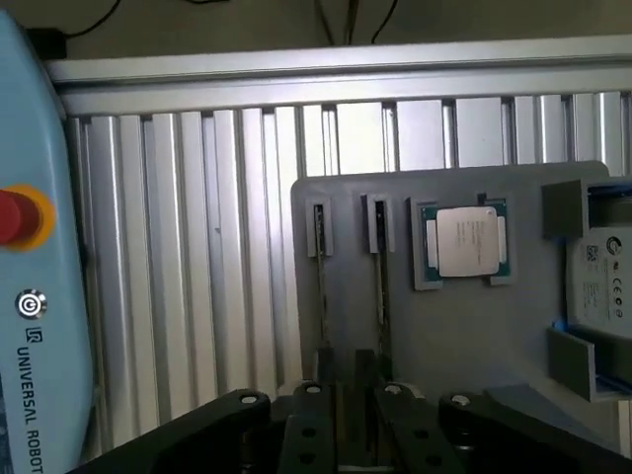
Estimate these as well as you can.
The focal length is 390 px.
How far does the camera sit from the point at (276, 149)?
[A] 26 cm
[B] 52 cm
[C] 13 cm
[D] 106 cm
[A]
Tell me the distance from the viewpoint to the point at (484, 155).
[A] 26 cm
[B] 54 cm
[A]
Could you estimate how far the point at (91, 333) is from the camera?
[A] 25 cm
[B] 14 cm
[A]
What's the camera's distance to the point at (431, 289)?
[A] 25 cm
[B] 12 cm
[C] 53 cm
[A]
